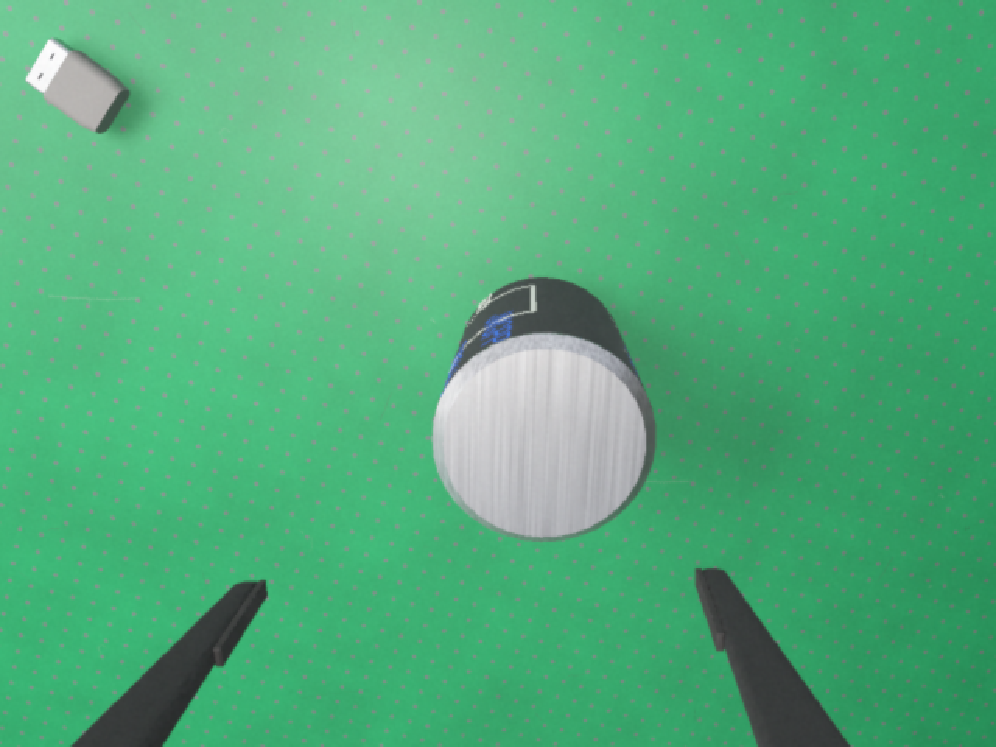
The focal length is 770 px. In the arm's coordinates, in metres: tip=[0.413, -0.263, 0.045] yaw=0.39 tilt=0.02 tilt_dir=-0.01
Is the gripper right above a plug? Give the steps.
Plug: at (78, 86)
Spot straight below the gripper: (496, 460)
Gap right in the image ~ -0.164 m
Gap up in the image ~ 0.122 m
Image right, in the arm's axes = (cos(yaw), sin(yaw)) = (cos(0.39), sin(0.39)) = (0.925, 0.380)
Image up, in the arm's axes = (-sin(yaw), cos(yaw)) = (-0.380, 0.925)
Move = gap right * image right + gap up * image up = -0.164 * (0.925, 0.380) + 0.122 * (-0.380, 0.925) = (-0.198, 0.051) m
Goal = tip + move = (0.413, -0.263) + (-0.198, 0.051) = (0.215, -0.212) m
Length of the move = sqrt((-0.198)**2 + 0.051**2) = 0.204 m
Lined up (within 0.02 m)? 0.204 >= 0.02, so no
